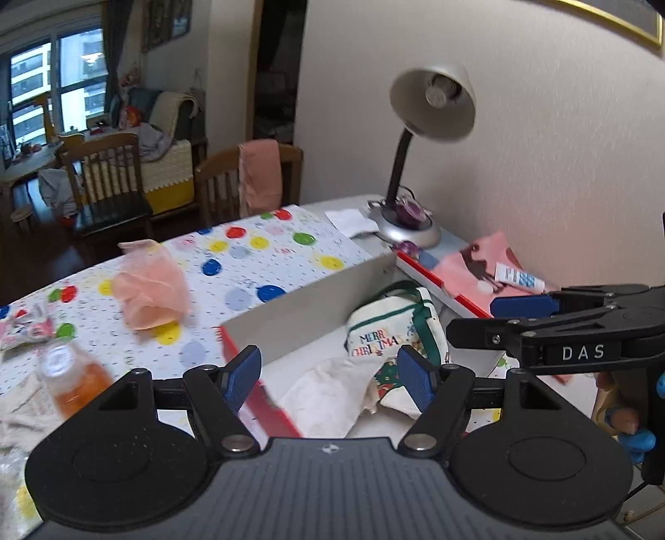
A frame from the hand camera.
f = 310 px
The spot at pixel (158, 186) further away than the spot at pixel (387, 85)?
Yep

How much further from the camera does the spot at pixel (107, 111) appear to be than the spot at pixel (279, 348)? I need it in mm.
The range offset of the spot at pixel (107, 111) beyond the spot at pixel (279, 348) is 2622 mm.

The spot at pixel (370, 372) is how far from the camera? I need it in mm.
The z-distance from the camera to the spot at pixel (370, 372) is 318 mm.

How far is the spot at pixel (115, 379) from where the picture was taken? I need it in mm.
Looking through the camera, the spot at pixel (115, 379) is about 330 mm away.

